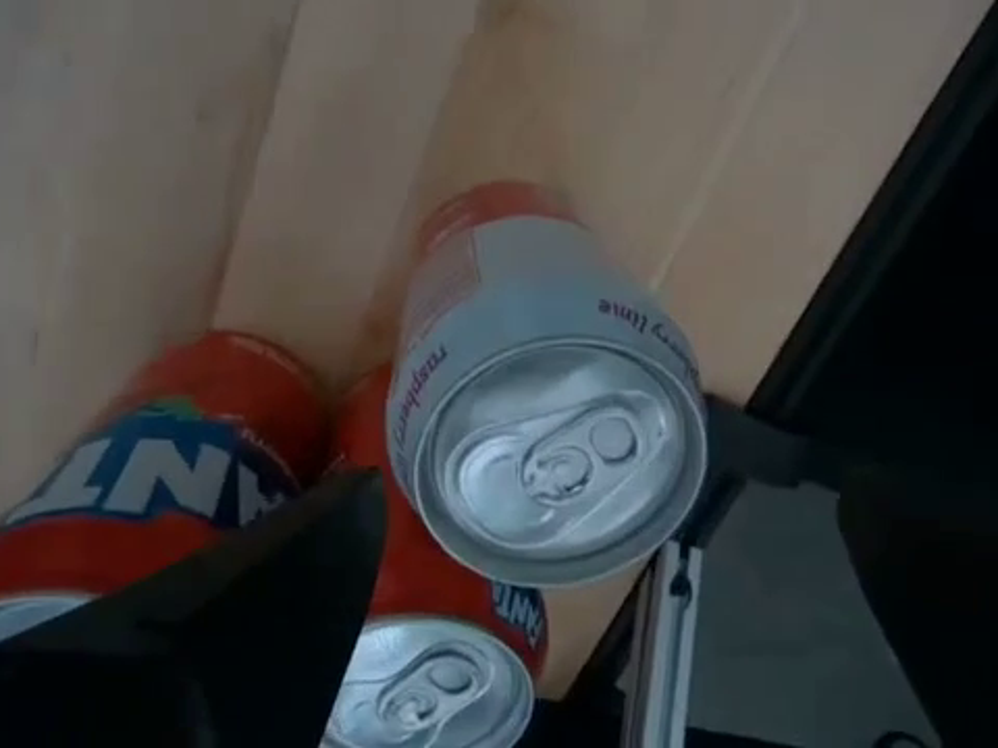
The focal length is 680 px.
Question: what in-plane offset gets the end effector aligned with the silver-white soda can at pixel x=547, y=424 in the wrist cam view
Roughly is fine.
Answer: 0.01 meters left and 0.01 meters up

Question: Left or right: which way must the jaws travel to line up with the red can at pixel x=196, y=453?
Answer: left

Question: Estimate the camera's range to the silver-white soda can at pixel x=547, y=424. Roughly is fine.
Answer: 0.12 meters

